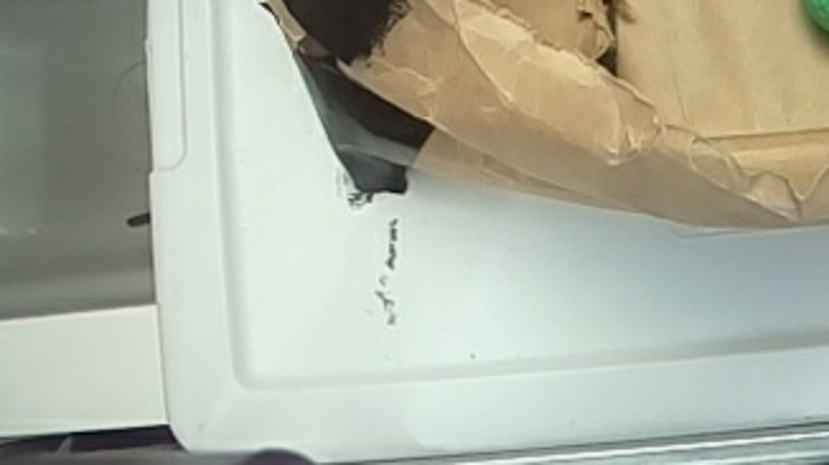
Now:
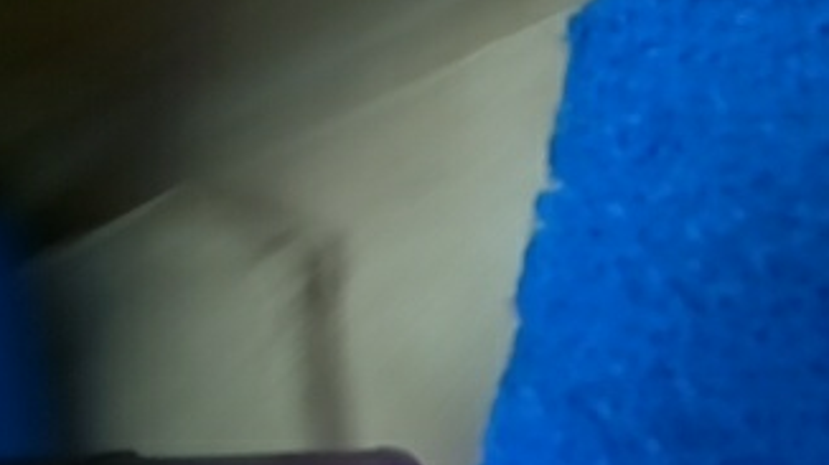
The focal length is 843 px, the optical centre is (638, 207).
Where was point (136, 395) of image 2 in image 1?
out of view
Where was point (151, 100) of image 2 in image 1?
out of view
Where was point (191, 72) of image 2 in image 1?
out of view
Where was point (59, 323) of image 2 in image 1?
out of view
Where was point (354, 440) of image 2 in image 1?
out of view
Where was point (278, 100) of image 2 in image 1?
out of view
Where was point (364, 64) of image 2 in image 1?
out of view
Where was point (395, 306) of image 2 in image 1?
out of view
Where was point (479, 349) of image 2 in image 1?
out of view
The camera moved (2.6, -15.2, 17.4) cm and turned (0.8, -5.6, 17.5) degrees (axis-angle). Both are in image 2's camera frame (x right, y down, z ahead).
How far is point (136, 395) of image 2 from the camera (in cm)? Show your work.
Same point in image 1: out of view, so can't triangulate
Depth by eye ~ 12.9 cm
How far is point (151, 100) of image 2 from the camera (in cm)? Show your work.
Same point in image 1: out of view, so can't triangulate
Depth by eye ~ 12.8 cm
